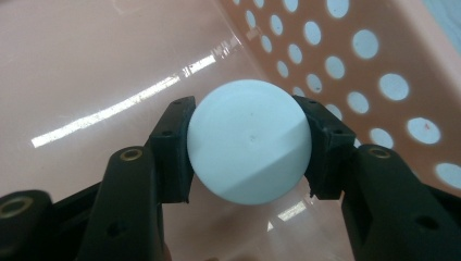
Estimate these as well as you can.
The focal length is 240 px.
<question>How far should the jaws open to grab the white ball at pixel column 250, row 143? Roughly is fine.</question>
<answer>The white ball at pixel column 250, row 143: about 4 cm.</answer>
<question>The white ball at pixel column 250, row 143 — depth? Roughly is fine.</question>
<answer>It's 7 cm away.</answer>
